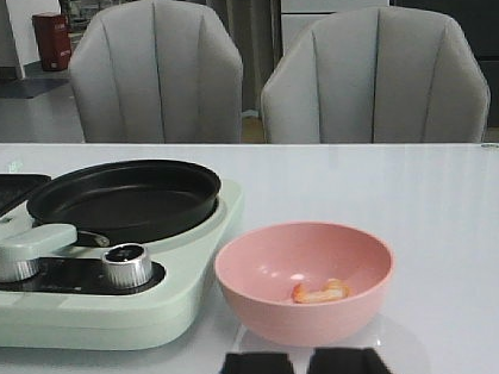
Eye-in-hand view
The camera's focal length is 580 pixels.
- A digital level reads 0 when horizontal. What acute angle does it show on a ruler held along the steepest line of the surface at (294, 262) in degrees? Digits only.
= 60
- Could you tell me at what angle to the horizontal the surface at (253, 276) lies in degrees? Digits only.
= 60
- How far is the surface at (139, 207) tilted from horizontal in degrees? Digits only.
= 1
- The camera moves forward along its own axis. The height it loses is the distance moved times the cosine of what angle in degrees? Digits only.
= 70
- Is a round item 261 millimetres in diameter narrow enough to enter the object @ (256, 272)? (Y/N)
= N
